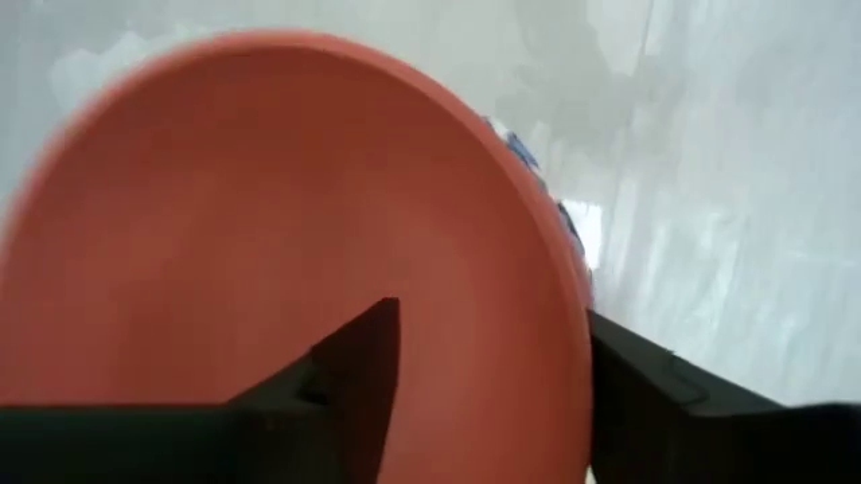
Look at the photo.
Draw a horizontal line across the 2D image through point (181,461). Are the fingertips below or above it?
In the 2D image, the fingertips are above point (181,461).
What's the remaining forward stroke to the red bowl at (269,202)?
Roughly 1.8 centimeters ahead of the tips.
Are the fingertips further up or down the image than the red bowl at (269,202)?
In the image, the fingertips appear further down.
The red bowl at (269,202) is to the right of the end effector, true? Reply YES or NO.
NO
